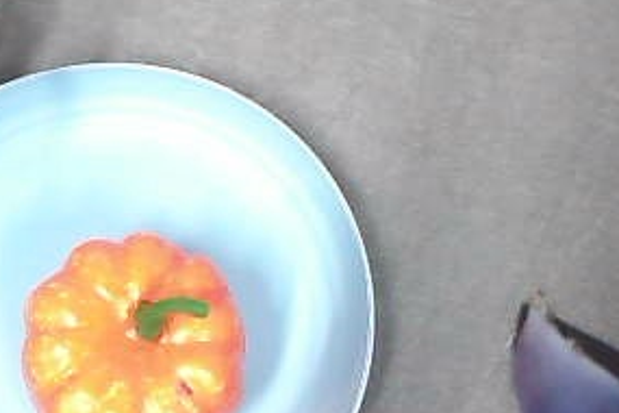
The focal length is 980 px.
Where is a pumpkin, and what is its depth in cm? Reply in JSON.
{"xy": [133, 351], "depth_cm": 31.5}
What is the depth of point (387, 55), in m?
0.42
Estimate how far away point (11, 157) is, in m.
0.40
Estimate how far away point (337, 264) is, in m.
0.37
